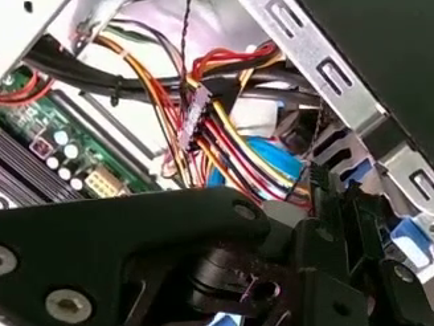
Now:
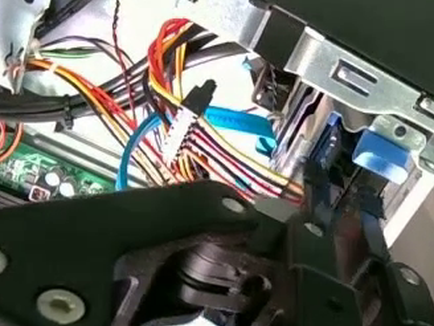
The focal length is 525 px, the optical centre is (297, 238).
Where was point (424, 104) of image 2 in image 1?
out of view
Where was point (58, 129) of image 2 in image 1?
[82, 94]
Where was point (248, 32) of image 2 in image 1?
[363, 125]
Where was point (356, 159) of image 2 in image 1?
[394, 238]
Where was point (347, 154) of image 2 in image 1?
[384, 229]
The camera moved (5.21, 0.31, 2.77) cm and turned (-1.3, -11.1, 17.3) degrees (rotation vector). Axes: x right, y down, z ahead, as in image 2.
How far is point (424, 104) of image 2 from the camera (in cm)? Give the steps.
Match in image 1: out of view, so can't triangulate
Depth by eye ≈ 14.0 cm
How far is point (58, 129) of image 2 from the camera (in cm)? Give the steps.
Match in image 1: (82, 94)
Lens distortion: small
With the camera's turn undone = (82, 94) rotated by (1.3, 11.1, -17.3) degrees = (159, 143)
Shift in x = 159 − 58 = 101 px
Pixels from centre = 159 − 297 = -138 px
Depth = (focal length × move right − pixels from centre × move ahead) ÷ shift = (525 × 5.21 − (-138) × 2.77) ÷ 101 = (2735.25 − (-382.26)) ÷ 101 = 3117.51 ÷ 101 = 30.9 cm
